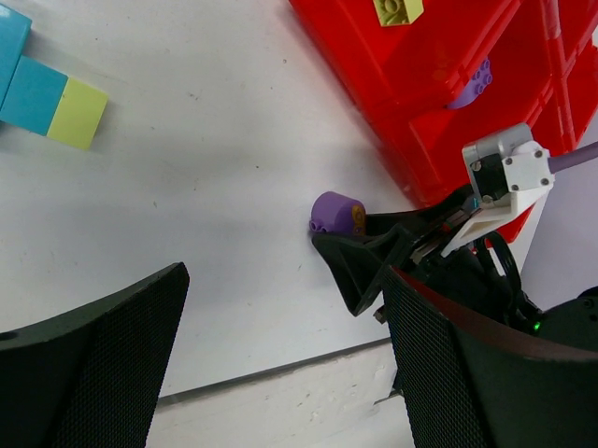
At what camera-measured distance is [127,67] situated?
21.4cm

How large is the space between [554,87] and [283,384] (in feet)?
1.360

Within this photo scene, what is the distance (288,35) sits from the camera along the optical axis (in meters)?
0.267

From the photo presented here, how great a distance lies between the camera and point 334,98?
12.17 inches

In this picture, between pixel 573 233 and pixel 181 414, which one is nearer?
pixel 181 414

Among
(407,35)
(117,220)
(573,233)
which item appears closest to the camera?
(117,220)

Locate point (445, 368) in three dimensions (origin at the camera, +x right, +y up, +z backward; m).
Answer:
(0.035, -0.034, -0.087)

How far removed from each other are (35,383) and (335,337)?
0.372 metres

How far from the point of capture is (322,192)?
0.334m

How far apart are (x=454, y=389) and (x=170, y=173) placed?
219mm

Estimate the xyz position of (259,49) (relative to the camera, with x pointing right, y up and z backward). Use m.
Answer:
(-0.027, 0.125, -0.258)

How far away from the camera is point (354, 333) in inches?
16.94

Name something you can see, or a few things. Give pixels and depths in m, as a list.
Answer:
- teal-and-yellow brick (42, 98): 0.171 m

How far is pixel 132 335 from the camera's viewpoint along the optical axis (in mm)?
102

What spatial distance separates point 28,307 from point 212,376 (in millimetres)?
160

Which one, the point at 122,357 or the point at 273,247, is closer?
the point at 122,357

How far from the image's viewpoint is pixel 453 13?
30.5cm

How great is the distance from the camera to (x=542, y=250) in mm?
687
